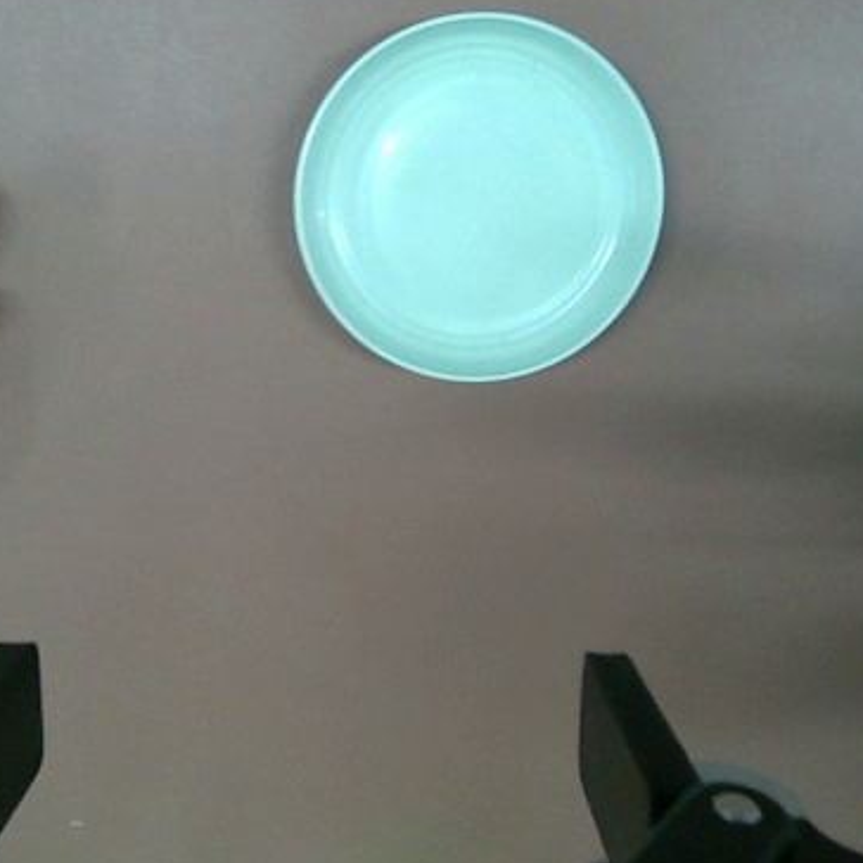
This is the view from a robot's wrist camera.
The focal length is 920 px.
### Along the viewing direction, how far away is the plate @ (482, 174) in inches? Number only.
20.3

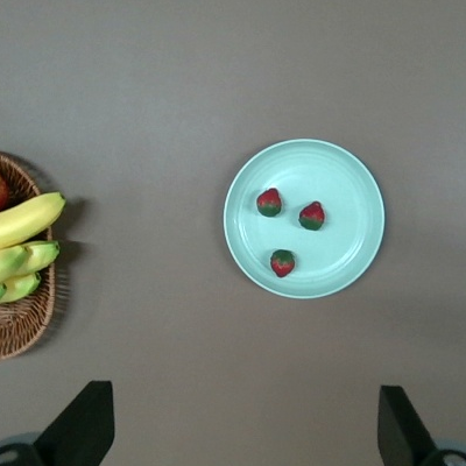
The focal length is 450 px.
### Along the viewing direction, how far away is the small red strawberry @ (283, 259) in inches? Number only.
22.3

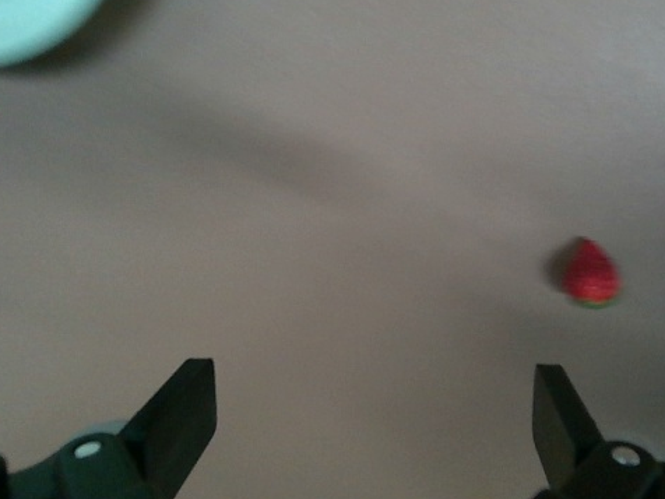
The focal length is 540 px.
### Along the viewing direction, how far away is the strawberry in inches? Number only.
12.0

